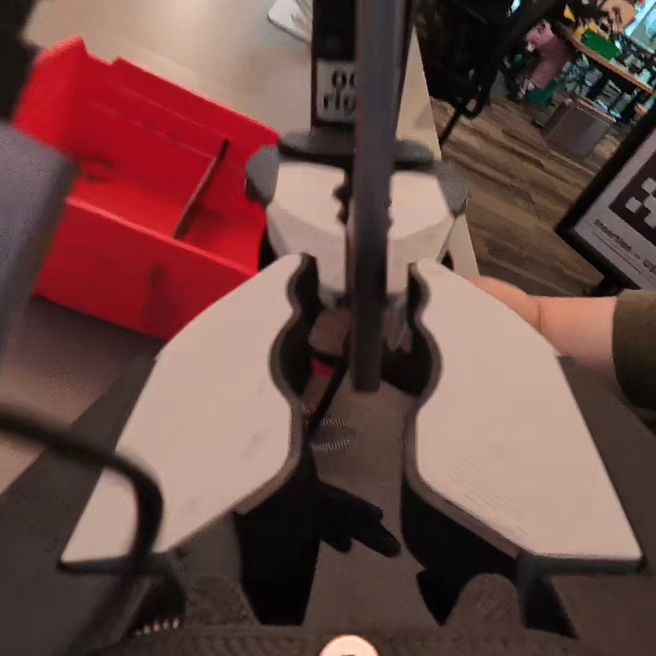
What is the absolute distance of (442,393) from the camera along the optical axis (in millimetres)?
86

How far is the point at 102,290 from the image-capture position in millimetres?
379

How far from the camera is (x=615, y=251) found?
0.846 meters

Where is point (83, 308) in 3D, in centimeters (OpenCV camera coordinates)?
(-17.2, -1.6, 39.5)

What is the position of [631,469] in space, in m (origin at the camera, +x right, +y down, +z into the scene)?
(0.042, 0.019, 0.072)

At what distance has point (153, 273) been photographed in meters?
0.359

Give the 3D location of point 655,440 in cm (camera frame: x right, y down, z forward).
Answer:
(4.8, 1.6, 7.5)

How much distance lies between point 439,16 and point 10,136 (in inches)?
90.32

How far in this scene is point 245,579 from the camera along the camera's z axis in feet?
0.249

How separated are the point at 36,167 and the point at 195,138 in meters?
0.482

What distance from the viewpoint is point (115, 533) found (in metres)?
0.070

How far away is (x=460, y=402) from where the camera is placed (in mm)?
84

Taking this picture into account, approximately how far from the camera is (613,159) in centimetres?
80.5

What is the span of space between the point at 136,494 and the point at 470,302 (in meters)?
0.069

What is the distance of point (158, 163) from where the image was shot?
0.516m
